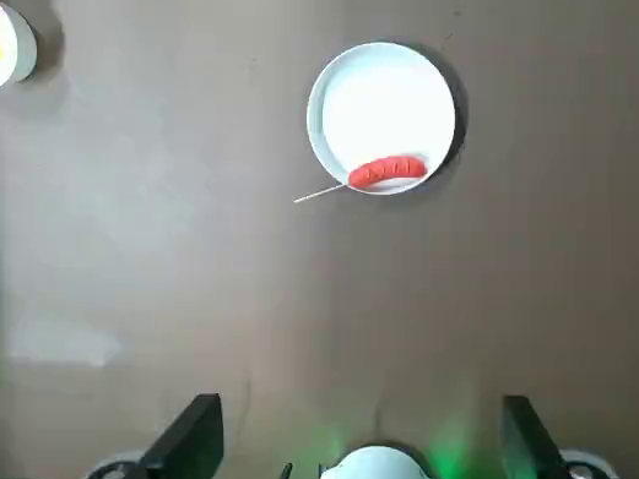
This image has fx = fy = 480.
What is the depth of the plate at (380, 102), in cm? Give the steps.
True size ~ 18.6 cm
Edge pixels: (380, 42), (380, 194)
Size in the image = 194 - 42 = 152 px
Distance = focal length * true size / size in the image = 480 * 18.6 / 152 = 58.7 cm
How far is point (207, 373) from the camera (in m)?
0.723
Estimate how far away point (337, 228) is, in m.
0.647
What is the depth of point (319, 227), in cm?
64.9
